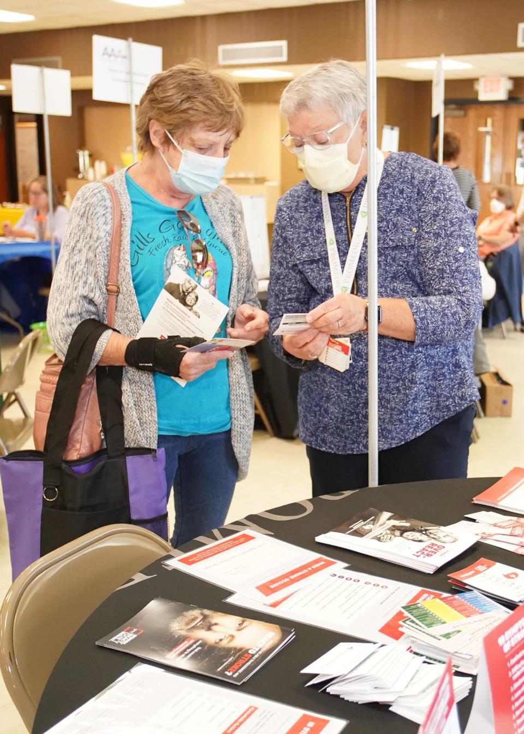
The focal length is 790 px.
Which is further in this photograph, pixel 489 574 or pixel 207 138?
pixel 207 138

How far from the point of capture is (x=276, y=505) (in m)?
3.70

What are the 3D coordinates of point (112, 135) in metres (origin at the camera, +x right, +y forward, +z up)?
(-2.35, 12.44, 3.65)

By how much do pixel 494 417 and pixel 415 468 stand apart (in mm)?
3521

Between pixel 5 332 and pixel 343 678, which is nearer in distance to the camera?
pixel 343 678

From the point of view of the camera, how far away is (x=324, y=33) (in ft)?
28.3

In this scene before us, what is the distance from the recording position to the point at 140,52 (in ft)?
14.6

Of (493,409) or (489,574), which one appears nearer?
(489,574)

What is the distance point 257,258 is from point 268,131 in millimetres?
6869

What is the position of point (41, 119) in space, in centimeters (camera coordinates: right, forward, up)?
(-360, 1289, 404)

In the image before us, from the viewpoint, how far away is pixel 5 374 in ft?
10.7

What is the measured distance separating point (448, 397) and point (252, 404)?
49 centimetres

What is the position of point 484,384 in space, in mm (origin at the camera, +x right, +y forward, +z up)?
(1445, 5129, -112)

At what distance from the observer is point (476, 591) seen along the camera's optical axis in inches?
46.3

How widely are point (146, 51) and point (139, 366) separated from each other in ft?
10.9

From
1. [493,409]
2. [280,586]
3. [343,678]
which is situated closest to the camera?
[343,678]

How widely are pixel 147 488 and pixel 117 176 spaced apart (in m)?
0.72

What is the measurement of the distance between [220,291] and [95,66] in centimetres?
288

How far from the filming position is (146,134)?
184 centimetres

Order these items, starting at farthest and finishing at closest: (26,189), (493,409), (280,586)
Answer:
(26,189) > (493,409) > (280,586)

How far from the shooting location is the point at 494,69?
10.3 metres

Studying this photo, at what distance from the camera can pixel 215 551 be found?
134 centimetres

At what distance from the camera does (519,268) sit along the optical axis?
24.2ft
